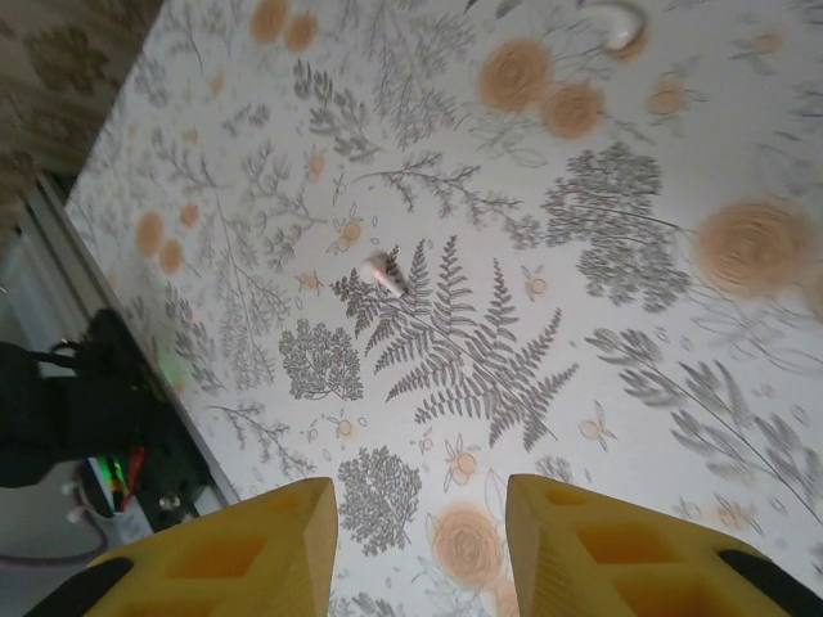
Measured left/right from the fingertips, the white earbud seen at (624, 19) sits 10.2 cm right.
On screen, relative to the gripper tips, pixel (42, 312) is higher.
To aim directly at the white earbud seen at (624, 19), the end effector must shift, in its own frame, up.
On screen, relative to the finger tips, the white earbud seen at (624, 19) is higher.
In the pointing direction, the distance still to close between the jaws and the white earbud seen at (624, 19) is 20.7 cm.
